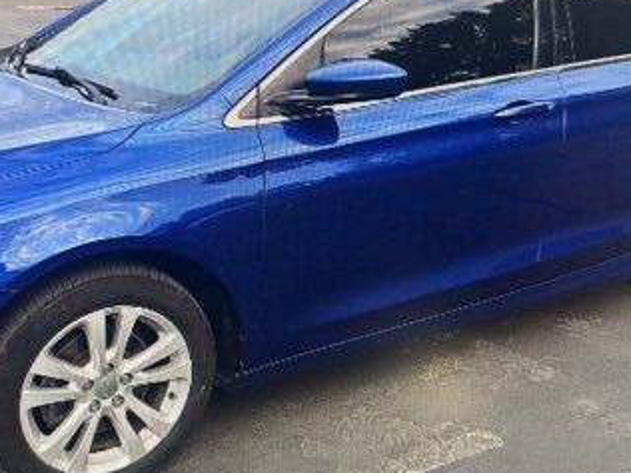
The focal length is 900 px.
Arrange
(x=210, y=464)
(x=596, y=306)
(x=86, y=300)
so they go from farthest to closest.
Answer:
(x=596, y=306) → (x=210, y=464) → (x=86, y=300)

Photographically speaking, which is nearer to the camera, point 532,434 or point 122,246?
point 122,246

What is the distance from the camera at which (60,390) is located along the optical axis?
8.01 feet

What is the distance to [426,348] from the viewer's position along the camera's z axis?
3.70 meters

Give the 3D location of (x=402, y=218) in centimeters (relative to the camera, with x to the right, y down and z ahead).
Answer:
(28, -6, 298)

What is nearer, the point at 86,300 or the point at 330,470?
the point at 86,300

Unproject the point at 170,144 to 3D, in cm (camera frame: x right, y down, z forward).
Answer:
(-41, -26, 253)

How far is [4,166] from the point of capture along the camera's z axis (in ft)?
7.72

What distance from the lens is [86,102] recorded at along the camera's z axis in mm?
2788

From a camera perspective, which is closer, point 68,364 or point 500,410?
point 68,364

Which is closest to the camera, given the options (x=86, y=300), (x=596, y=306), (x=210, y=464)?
(x=86, y=300)

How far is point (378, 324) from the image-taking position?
10.1 feet

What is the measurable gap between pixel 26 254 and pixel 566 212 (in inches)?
81.9

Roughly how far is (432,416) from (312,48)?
4.39 feet

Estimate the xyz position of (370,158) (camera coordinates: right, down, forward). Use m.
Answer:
(0.17, -0.25, 2.85)

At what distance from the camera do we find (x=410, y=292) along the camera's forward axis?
3.11 meters

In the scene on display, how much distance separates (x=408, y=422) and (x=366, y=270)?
58 cm

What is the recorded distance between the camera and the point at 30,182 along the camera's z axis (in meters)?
2.32

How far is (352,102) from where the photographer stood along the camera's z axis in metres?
2.82

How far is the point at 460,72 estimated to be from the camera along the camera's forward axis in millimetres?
3139

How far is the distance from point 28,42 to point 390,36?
158 centimetres

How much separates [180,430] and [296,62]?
1174 mm

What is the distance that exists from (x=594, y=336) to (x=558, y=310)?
0.27 metres
